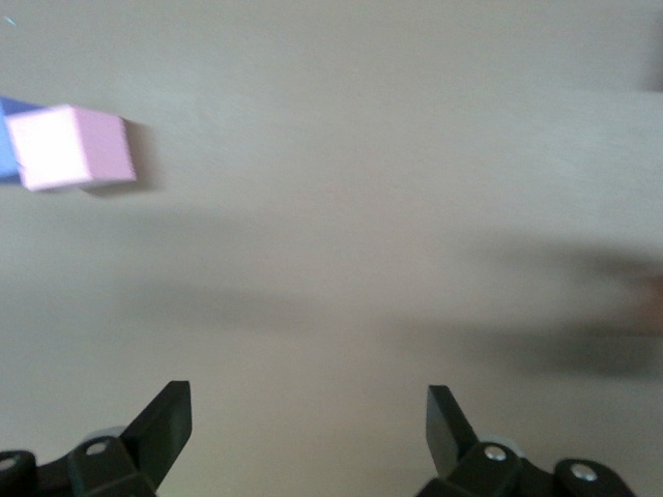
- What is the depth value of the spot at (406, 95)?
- It's roughly 0.34 m from the lens.
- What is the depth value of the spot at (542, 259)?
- It's roughly 0.35 m from the lens.
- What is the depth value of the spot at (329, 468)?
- It's roughly 0.41 m from the lens.
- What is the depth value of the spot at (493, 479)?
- It's roughly 0.09 m from the lens.
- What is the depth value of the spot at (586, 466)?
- It's roughly 0.10 m from the lens.
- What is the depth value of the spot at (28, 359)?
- It's roughly 0.44 m from the lens.
